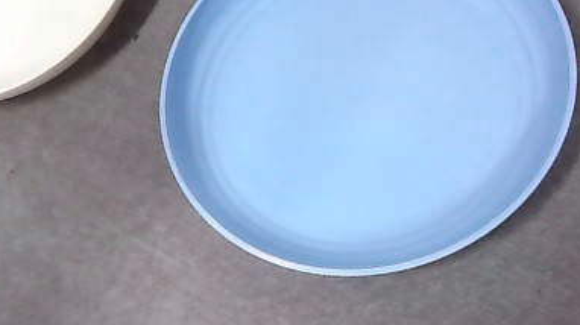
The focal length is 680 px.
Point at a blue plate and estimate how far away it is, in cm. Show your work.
Pixel: (368, 102)
Opposite edges: (163, 91), (574, 91)
Size in the image = 574 - 163 = 411 px
Physical size ≈ 19.7 cm
Depth = focal length * physical size / size in the image = 680 * 19.7 / 411 = 32.6 cm
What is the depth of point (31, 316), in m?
0.375
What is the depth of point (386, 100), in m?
0.351
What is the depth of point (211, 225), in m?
0.340
